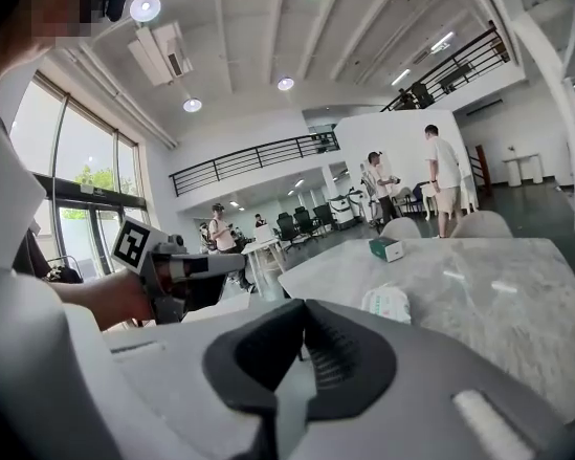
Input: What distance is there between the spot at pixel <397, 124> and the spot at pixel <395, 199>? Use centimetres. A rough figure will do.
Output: About 203 cm.
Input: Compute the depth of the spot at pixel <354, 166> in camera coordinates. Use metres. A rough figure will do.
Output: About 4.84 m.
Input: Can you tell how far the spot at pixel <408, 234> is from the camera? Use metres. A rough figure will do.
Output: About 0.86 m.
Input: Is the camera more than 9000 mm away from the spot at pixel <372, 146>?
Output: Nope.
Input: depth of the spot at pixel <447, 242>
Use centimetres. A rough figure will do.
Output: About 52 cm.
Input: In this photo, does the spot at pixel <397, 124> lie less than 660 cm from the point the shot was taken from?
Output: Yep.
